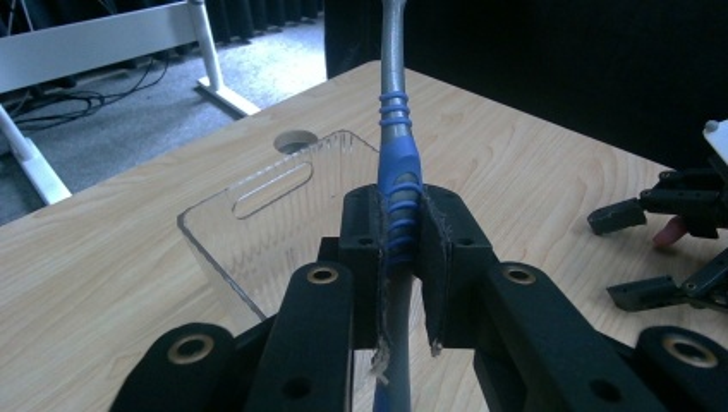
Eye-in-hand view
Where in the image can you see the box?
(256, 215)
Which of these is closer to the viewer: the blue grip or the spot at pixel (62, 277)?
Closer: the blue grip
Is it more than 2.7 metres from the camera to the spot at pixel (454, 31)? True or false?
false
